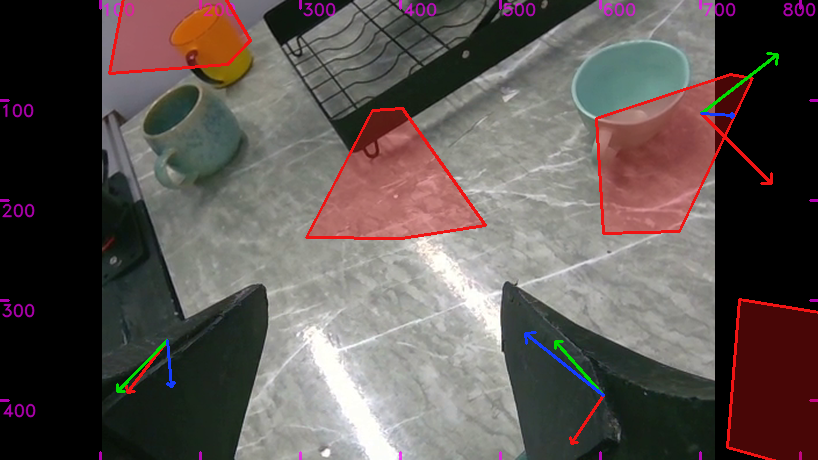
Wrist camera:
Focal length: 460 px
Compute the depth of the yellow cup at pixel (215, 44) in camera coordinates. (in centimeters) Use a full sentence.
The photo places the yellow cup at pixel (215, 44) at a depth of 65 centimetres.
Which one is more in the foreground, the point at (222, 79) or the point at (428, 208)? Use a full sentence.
Comparing how far the point at (222, 79) and the point at (428, 208) are from the camera, the nearer is the point at (428, 208).
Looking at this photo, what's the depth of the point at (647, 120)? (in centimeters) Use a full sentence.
The camera is separated from the point at (647, 120) by 35 centimetres.
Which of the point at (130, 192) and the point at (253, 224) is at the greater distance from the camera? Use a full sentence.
Checking the point at (130, 192) against the point at (253, 224), the farther from the camera turns out to be the point at (130, 192).
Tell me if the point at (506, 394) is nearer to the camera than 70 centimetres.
Yes
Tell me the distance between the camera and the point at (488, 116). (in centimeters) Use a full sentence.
Seen from the camera, the point at (488, 116) lies at a depth of 49 centimetres.
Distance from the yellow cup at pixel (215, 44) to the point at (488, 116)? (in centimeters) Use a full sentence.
The real-world distance between the point at (488, 116) and the yellow cup at pixel (215, 44) is approximately 42 centimetres.
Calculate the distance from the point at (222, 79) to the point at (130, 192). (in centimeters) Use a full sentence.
The distance of the point at (222, 79) from the point at (130, 192) is about 21 centimetres.
